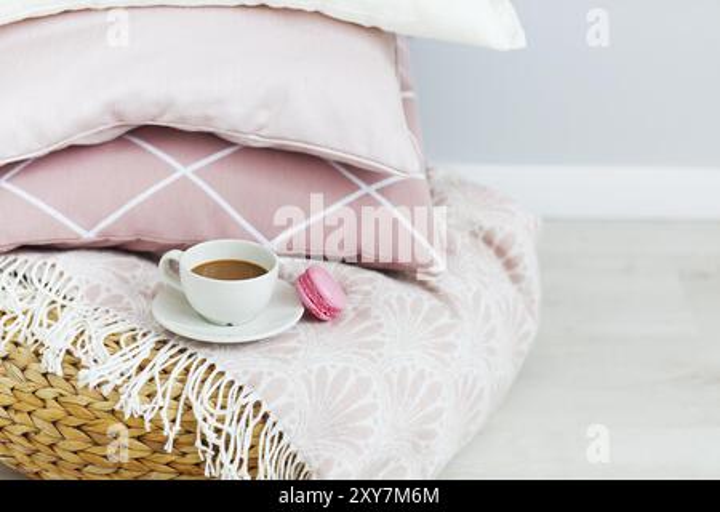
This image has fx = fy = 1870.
| grip width for the white coffee cup located at (223, 290) | 0.1 metres |
| lens-to-white saucer located at (228, 335) distance | 1.8 metres |
